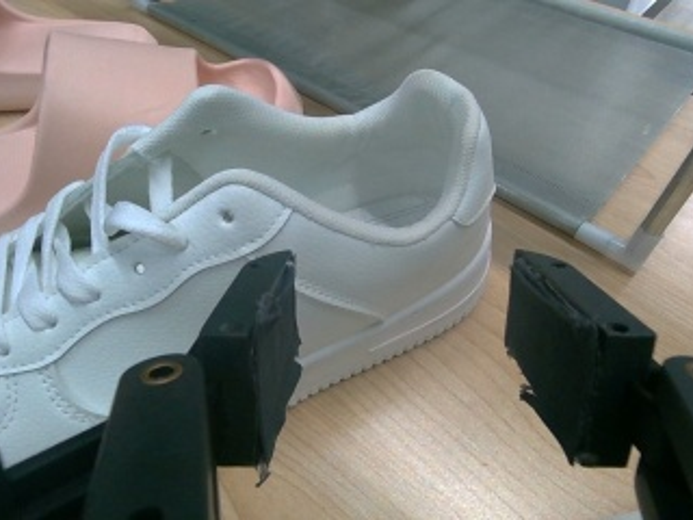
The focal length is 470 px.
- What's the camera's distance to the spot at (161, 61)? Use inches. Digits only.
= 10.4
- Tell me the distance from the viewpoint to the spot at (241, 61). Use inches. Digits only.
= 12.1
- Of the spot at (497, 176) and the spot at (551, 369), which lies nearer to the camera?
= spot at (551, 369)
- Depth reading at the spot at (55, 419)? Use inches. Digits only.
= 5.8
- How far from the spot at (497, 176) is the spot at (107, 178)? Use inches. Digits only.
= 8.2
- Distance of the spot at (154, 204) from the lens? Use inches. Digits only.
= 6.6
